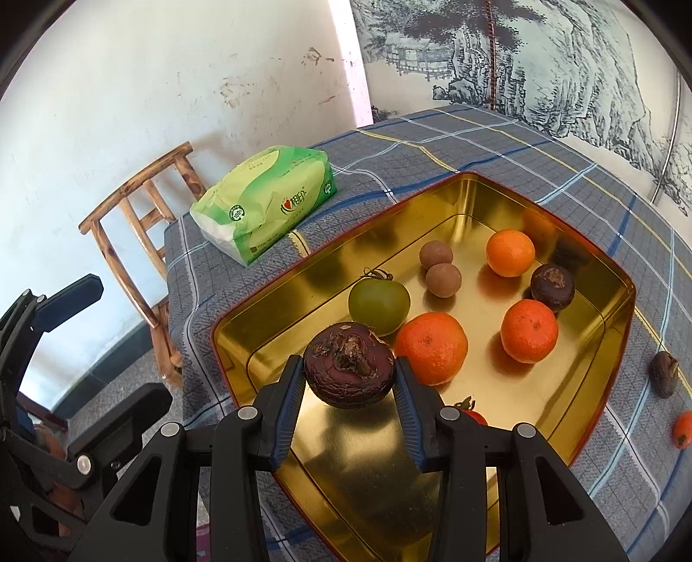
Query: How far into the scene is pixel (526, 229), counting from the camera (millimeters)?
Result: 180mm
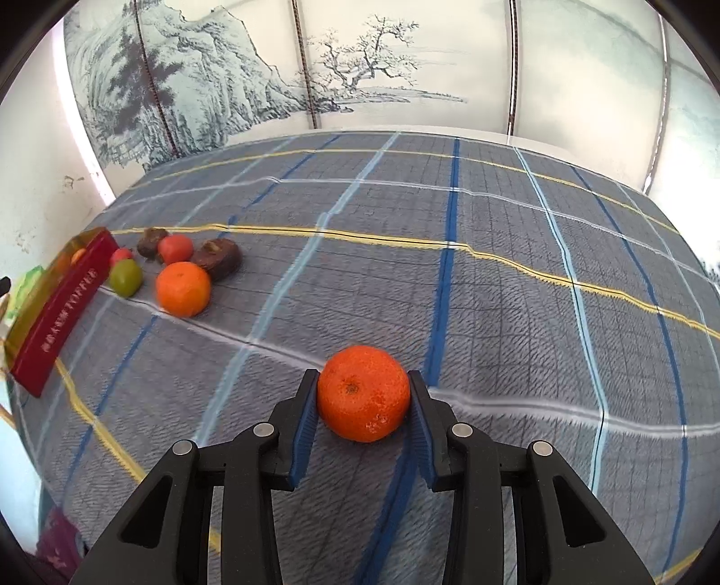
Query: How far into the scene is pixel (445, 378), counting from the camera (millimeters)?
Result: 131mm
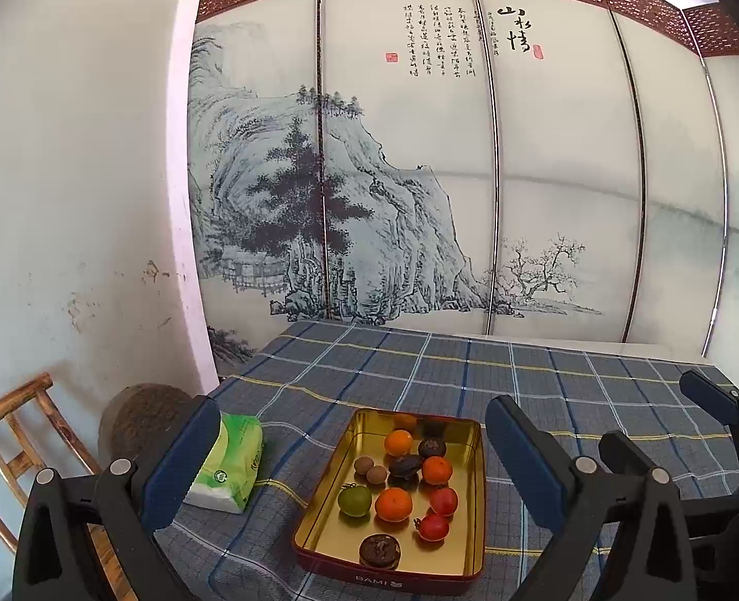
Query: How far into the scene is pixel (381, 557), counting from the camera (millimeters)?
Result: 226mm
